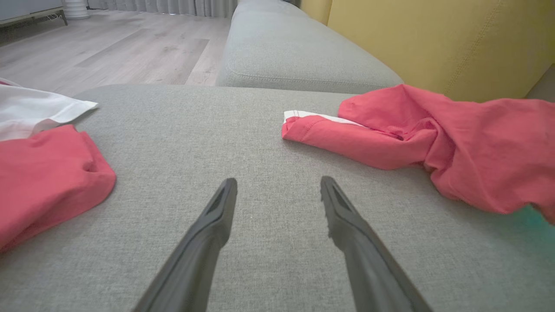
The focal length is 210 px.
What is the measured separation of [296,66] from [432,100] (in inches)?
16.22

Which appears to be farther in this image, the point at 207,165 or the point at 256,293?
the point at 207,165

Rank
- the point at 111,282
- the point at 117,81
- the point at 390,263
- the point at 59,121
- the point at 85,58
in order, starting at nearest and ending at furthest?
the point at 390,263
the point at 111,282
the point at 59,121
the point at 117,81
the point at 85,58

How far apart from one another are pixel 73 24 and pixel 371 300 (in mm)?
3305

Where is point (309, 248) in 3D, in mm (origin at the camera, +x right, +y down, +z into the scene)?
(23, 60, 154)

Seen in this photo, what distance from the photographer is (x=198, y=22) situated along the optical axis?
2.598 metres

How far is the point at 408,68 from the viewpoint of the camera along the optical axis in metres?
0.661

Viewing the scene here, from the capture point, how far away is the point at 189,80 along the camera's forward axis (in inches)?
49.39

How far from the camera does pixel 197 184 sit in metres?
0.185

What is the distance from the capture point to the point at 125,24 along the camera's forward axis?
2.191 m

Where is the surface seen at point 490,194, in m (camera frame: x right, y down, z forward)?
(0.175, 0.024, 0.166)

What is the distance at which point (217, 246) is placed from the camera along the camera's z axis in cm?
7.9

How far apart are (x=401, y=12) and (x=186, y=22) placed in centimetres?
266.8

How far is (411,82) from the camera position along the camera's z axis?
64.5 centimetres

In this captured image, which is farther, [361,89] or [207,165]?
[361,89]

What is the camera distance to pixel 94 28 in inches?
77.81

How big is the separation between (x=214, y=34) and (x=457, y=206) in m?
2.602

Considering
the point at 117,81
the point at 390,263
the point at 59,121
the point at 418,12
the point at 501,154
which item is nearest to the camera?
the point at 390,263

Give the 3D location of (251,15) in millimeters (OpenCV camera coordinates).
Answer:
(-141, -806, 1118)

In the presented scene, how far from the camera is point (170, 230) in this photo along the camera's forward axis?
15.3 centimetres

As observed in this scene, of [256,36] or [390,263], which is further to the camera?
[256,36]

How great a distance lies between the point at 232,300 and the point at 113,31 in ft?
9.030

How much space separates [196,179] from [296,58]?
1.690 feet
